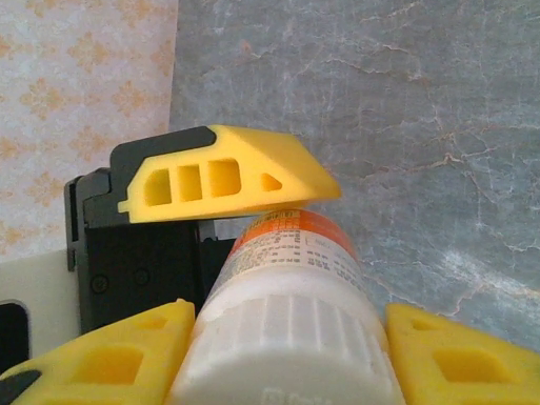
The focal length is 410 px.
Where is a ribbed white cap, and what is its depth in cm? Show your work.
Position in the image: (282, 360)
Opposite edges: (184, 360), (388, 360)
Size in pixels = 388 − 184 = 204 px
Actual size ≈ 3.4 cm
Distance = focal length × actual size / size in pixels = 410 × 3.4 / 204 = 6.8 cm
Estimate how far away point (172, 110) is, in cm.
62.5
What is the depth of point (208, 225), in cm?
17.4
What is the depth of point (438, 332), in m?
0.076
